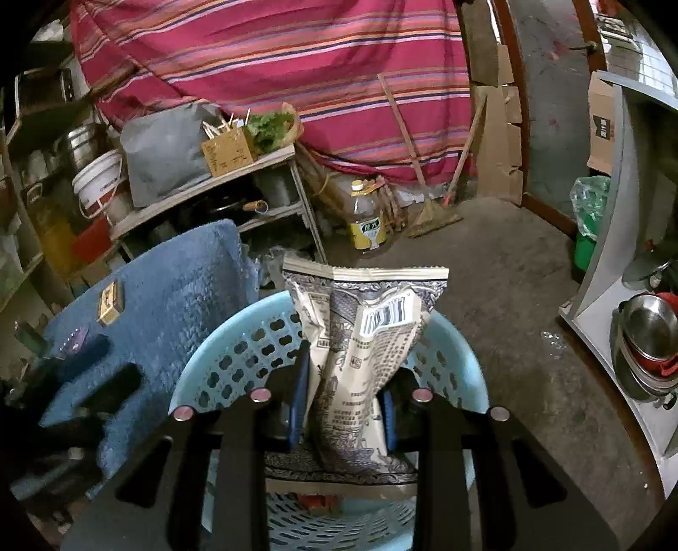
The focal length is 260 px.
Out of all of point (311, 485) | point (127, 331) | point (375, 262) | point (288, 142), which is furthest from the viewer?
point (375, 262)

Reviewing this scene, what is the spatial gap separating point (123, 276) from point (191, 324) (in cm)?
34.2

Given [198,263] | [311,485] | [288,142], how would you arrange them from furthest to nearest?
[288,142] → [198,263] → [311,485]

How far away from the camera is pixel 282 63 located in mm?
798

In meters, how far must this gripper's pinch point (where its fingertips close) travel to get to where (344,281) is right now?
0.04

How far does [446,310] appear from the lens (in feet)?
2.71

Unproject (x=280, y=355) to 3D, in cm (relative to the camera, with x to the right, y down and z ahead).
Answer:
(-6.7, 8.6, 27.8)

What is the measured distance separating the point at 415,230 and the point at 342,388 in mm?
1177

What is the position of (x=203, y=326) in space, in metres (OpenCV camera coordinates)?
(-0.164, 0.057, 0.278)

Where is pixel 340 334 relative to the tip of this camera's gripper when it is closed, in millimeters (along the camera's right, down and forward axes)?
(-1, -12, -15)

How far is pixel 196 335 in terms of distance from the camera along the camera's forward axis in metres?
0.26

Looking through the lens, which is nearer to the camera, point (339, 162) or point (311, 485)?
point (311, 485)

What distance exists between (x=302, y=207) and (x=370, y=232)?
13.46 inches

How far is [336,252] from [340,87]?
0.78m

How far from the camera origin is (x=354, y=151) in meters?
1.12

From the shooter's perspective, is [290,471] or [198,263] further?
[198,263]

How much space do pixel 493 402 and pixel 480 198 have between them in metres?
1.20

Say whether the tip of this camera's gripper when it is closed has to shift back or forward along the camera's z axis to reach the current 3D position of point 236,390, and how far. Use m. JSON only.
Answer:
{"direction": "forward", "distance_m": 0.113}

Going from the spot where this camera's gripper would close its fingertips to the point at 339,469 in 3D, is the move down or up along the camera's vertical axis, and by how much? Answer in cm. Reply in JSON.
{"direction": "down", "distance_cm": 3.8}

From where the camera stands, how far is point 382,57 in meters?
0.88

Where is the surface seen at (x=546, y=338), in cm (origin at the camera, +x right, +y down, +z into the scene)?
(65.1, 19.0, 61.7)

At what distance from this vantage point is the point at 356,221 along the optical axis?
105.0cm

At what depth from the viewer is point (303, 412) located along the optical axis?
78mm

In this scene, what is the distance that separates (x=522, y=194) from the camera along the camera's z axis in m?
1.15

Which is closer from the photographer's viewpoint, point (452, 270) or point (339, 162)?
point (452, 270)

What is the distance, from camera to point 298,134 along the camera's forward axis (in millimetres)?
883

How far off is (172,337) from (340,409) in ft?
0.81
